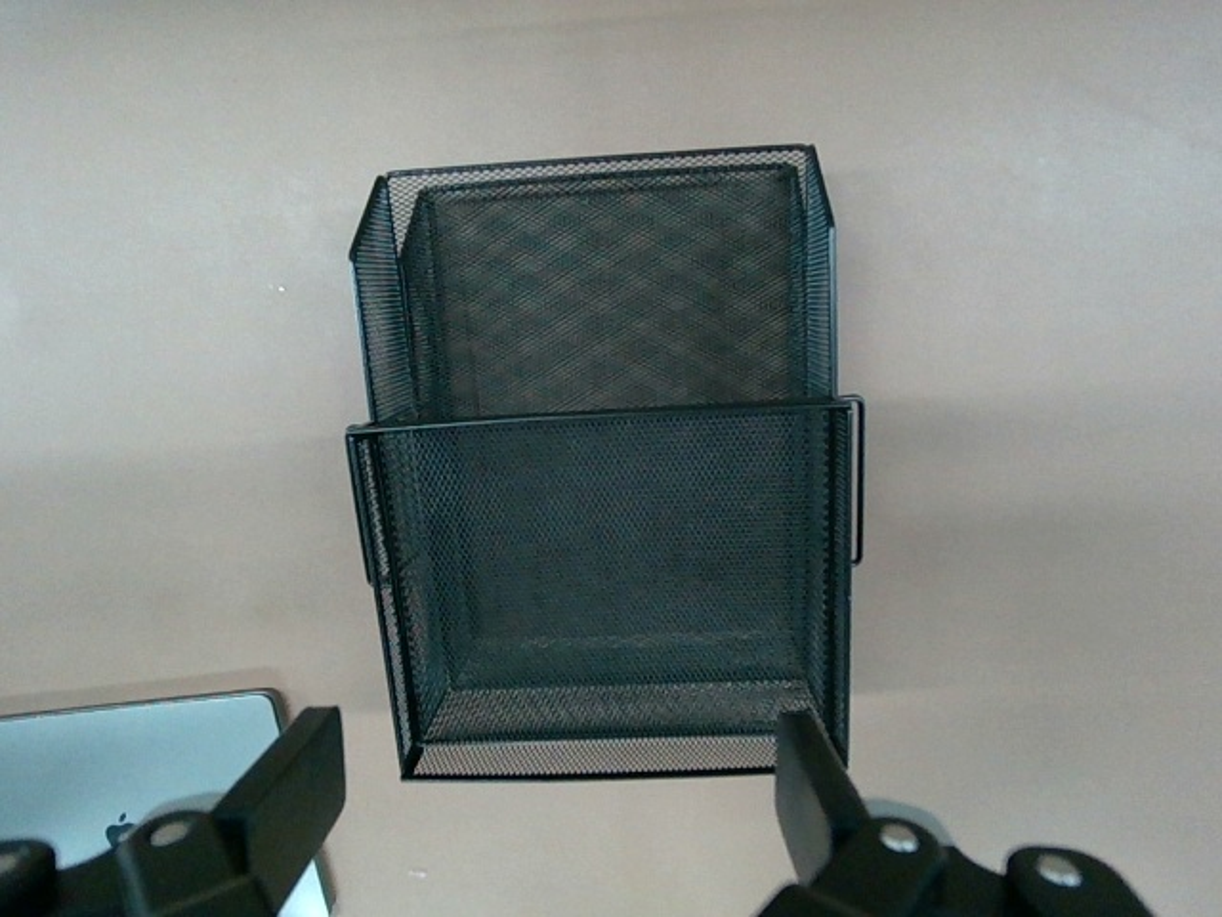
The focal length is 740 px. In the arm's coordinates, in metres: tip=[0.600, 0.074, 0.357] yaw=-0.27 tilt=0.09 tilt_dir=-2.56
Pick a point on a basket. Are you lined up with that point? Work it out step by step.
Basket: at (600, 478)
Going straight down, the gripper lands at: (625, 454)
Gap right in the picture ≈ -0.018 m
Gap up in the picture ≈ -0.017 m
Picture right, in the arm's axes = (cos(yaw), sin(yaw)) = (cos(-0.27), sin(-0.27)) = (0.964, -0.267)
Picture up, in the arm's axes = (-sin(yaw), cos(yaw)) = (0.267, 0.964)
Move = gap right × picture right + gap up × picture up = -0.018 × (0.964, -0.267) + (-0.017) × (0.267, 0.964) = (-0.022, -0.012) m
Goal = tip + move = (0.600, 0.074) + (-0.022, -0.012) = (0.578, 0.062) m
Length of the move = √((-0.022)² + (-0.012)²) = 0.025 m
Lined up (within 0.02 m)? 0.025 ≥ 0.02, so no
